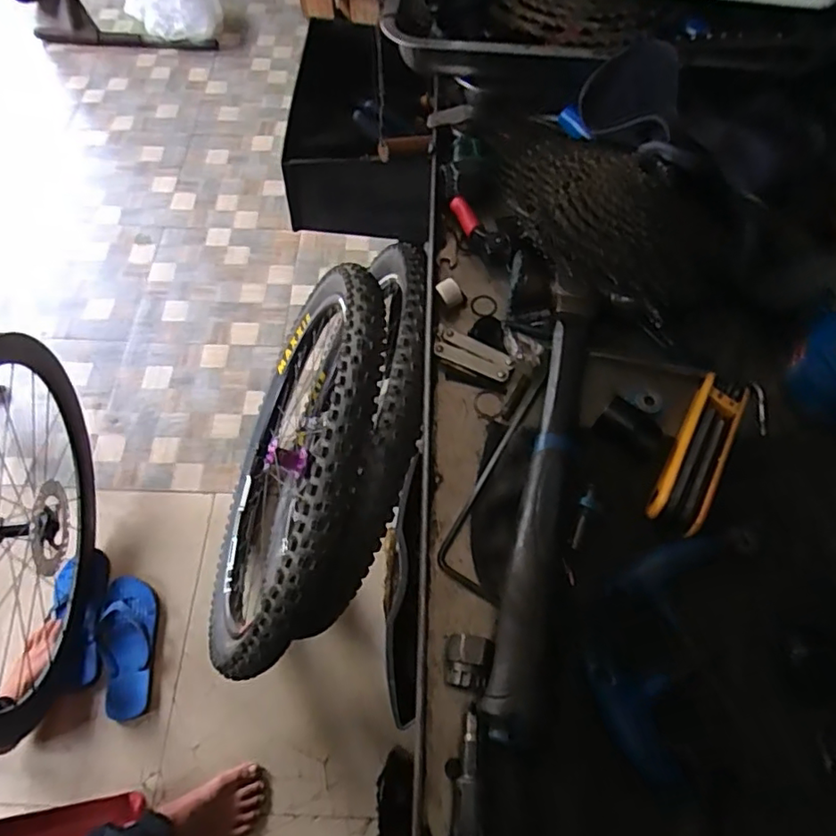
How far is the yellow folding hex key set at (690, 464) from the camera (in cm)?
41.3
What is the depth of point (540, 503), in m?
0.37
